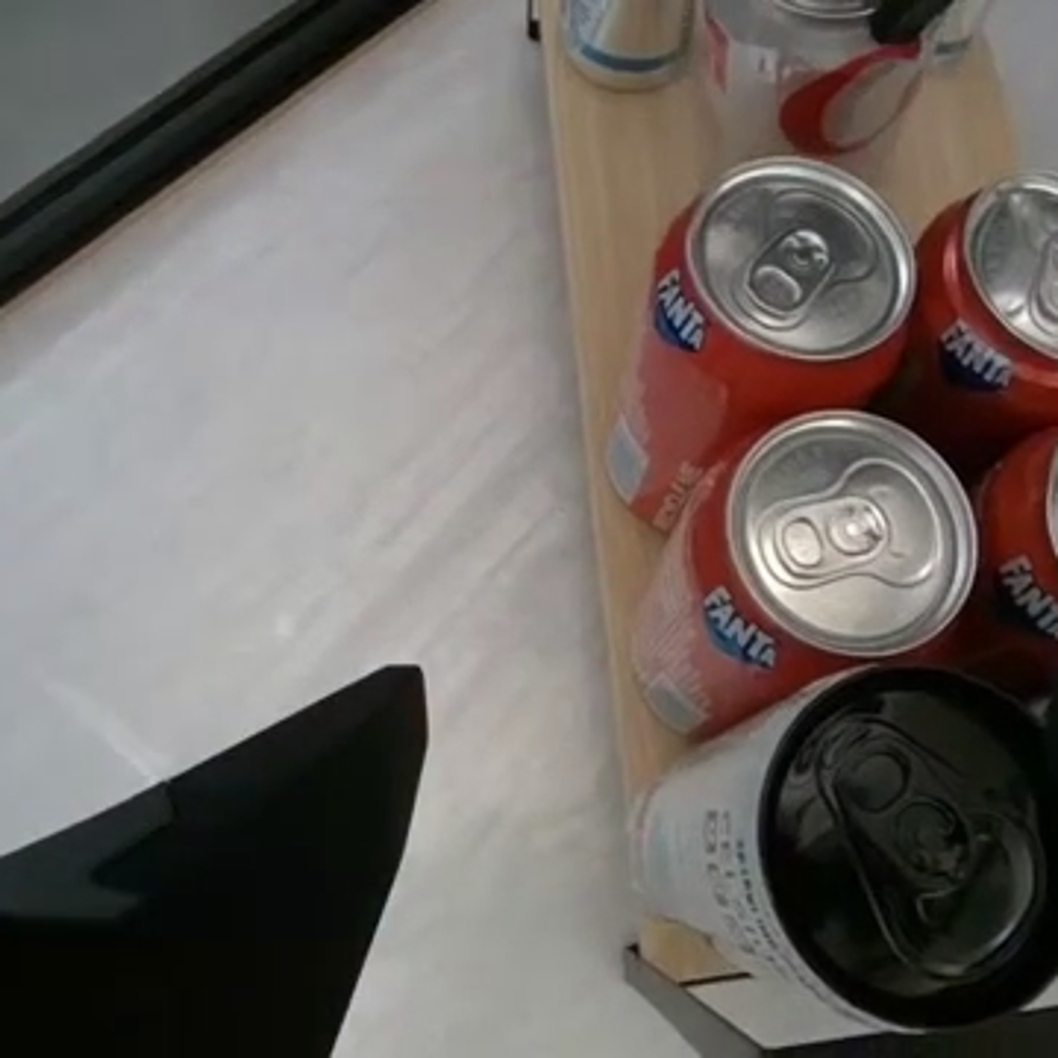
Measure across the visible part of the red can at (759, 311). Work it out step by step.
Real span ≈ 8.6 cm
Edge pixels: (621, 402), (897, 222)
Apparent span = √((897 - 621)² + (402 - 222)²) = 330 px
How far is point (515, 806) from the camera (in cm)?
32.7
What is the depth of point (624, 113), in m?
0.372
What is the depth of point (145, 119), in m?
0.367
